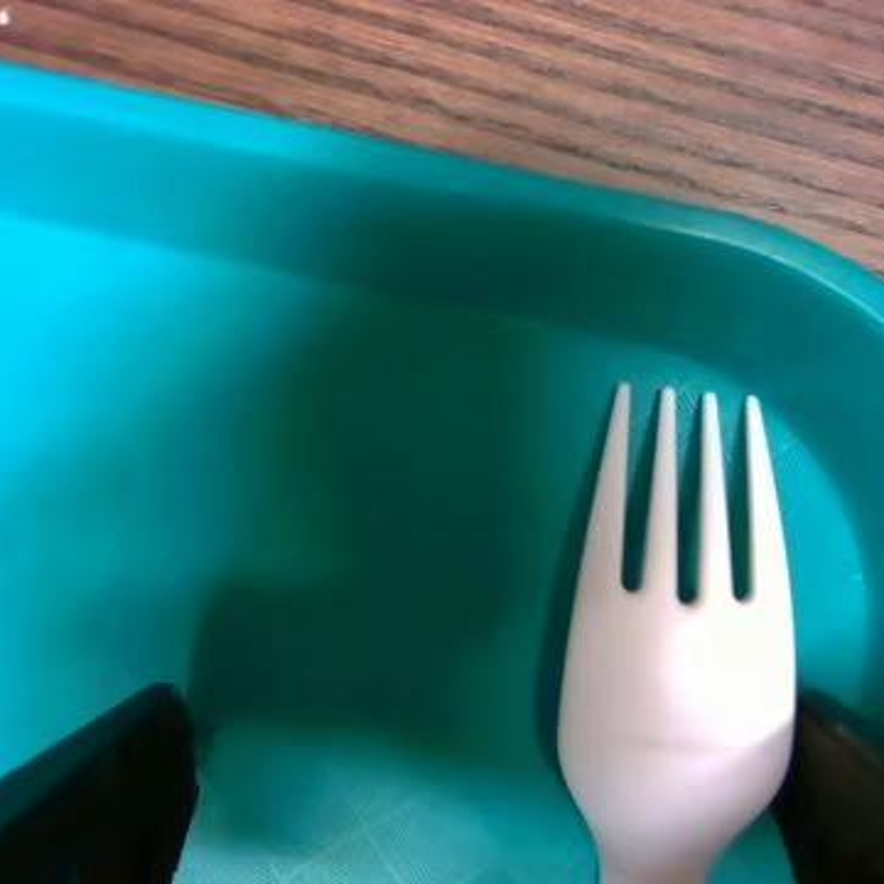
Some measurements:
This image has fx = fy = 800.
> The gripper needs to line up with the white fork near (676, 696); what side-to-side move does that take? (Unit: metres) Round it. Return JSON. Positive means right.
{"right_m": 0.02}
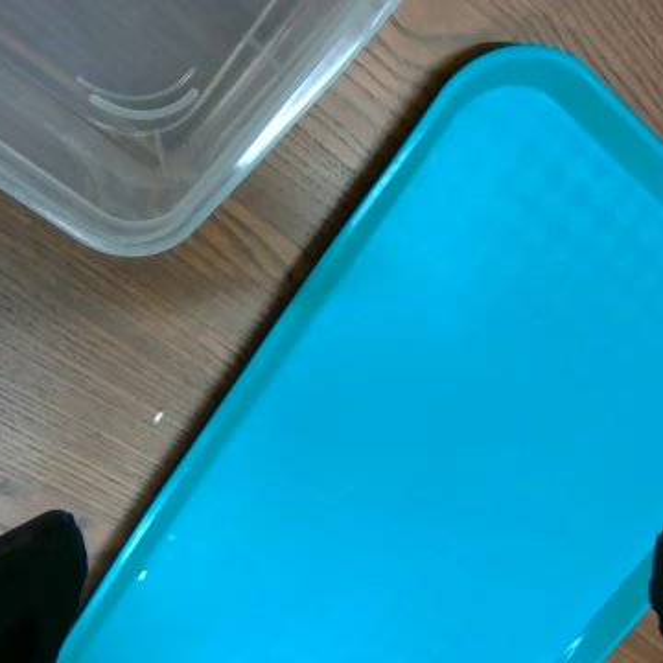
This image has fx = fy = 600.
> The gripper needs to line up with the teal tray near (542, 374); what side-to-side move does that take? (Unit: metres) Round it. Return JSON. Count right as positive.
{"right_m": 0.09}
